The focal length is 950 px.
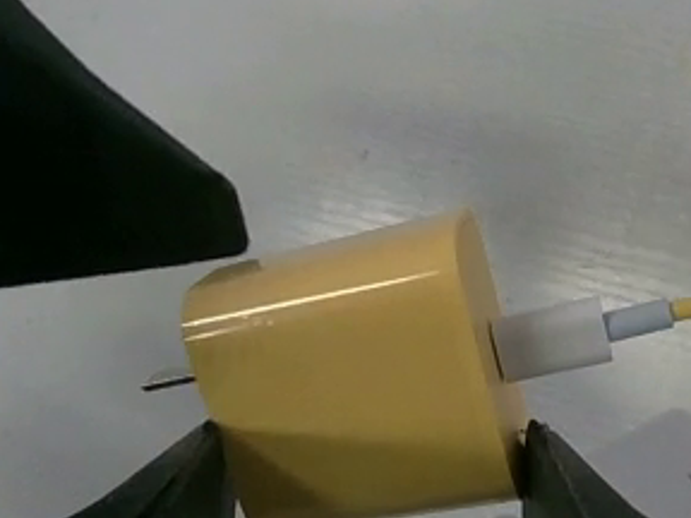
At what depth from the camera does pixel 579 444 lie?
0.300 m

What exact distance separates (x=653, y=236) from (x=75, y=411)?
9.88 inches

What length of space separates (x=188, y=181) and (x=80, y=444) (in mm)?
266

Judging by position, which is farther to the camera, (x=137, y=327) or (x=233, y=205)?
(x=137, y=327)

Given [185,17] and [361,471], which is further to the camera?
[185,17]

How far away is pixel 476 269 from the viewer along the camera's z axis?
0.445ft

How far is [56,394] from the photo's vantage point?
41.5 cm

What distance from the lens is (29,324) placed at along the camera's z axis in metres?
0.431

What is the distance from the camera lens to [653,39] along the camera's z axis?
1.037 feet

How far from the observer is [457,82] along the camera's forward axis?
0.349 m

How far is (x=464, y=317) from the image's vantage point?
0.411 ft

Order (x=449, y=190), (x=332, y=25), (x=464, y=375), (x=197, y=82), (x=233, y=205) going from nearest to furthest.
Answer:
1. (x=464, y=375)
2. (x=233, y=205)
3. (x=449, y=190)
4. (x=332, y=25)
5. (x=197, y=82)

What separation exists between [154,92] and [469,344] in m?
0.322

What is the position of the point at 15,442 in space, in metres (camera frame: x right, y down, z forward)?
(-0.145, 0.082, 0.421)

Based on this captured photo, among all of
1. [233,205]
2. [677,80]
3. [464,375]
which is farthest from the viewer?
[677,80]

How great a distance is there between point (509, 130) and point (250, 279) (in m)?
0.216

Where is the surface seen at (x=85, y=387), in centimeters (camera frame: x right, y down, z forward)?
(-11.1, 5.5, 40.8)

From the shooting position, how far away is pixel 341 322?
5.12 inches

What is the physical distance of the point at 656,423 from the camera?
24.6 cm

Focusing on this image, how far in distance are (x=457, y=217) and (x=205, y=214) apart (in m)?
0.054

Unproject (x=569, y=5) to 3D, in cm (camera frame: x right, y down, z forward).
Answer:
(7.9, -8.8, 33.3)

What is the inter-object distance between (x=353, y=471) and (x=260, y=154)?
0.865 ft

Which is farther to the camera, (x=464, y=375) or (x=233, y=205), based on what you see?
(x=233, y=205)
